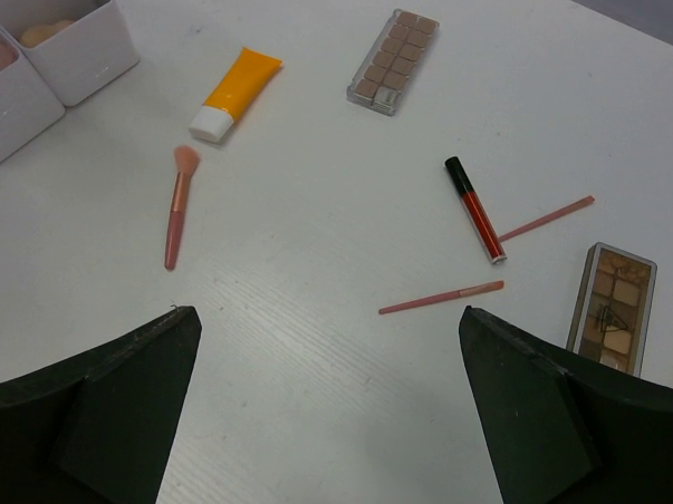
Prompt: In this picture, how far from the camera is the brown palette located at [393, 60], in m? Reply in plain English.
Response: The distance between the lens and the brown palette located at [393, 60] is 0.442 m.

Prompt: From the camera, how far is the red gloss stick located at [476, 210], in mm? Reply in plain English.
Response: The estimated depth of the red gloss stick located at [476, 210] from the camera is 379 mm.

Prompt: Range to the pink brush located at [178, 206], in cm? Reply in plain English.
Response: Seen from the camera, the pink brush located at [178, 206] lies at a depth of 37.6 cm.

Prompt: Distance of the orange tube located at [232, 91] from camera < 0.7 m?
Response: Yes.

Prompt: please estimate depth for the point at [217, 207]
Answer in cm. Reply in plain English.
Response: The point at [217, 207] lies at roughly 38.4 cm from the camera.

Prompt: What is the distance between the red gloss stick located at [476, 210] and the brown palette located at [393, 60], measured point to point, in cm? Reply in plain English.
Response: Going straight from the red gloss stick located at [476, 210] to the brown palette located at [393, 60] covers 18.0 cm.

